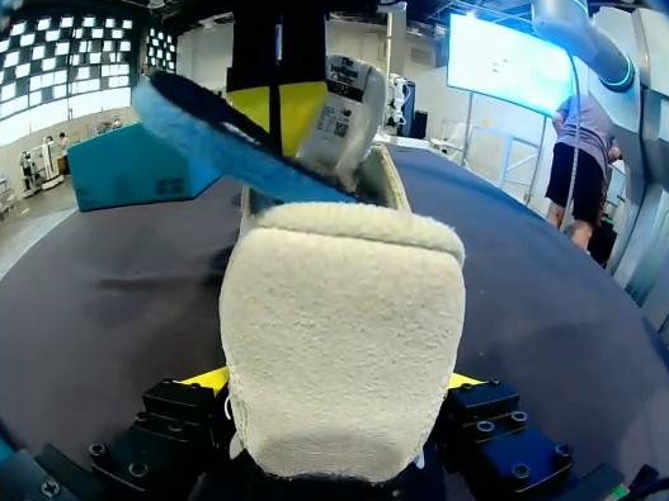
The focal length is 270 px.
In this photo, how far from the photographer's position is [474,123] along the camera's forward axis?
307.2 cm

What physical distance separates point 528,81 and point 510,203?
5.834ft

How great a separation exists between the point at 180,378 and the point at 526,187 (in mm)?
3564

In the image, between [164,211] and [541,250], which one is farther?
[164,211]

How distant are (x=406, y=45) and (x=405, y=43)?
0.04m

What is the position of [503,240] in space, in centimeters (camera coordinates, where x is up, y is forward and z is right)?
(1.6, 31.1, 22.7)

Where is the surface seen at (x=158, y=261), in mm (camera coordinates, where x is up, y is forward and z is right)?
(-9, 228, -177)

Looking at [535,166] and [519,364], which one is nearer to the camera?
[519,364]

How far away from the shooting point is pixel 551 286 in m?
0.22

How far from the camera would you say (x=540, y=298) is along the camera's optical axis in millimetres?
205

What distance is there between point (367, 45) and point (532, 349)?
667.2 centimetres

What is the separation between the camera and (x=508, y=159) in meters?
2.65

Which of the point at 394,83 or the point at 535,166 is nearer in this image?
the point at 535,166

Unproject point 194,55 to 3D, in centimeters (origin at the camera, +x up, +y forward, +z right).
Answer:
(481.1, 456.1, -334.7)

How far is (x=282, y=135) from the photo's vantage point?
0.11 meters

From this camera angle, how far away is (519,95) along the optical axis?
1.37 m

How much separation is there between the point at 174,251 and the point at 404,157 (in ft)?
2.22

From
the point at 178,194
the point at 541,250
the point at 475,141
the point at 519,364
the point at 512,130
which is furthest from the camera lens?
the point at 475,141

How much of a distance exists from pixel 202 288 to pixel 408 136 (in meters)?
4.26

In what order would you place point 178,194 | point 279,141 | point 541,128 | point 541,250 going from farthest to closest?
point 541,128 > point 178,194 > point 541,250 > point 279,141

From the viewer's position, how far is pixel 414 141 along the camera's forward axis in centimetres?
328.8

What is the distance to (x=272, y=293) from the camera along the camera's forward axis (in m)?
0.05

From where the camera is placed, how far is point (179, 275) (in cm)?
21.1
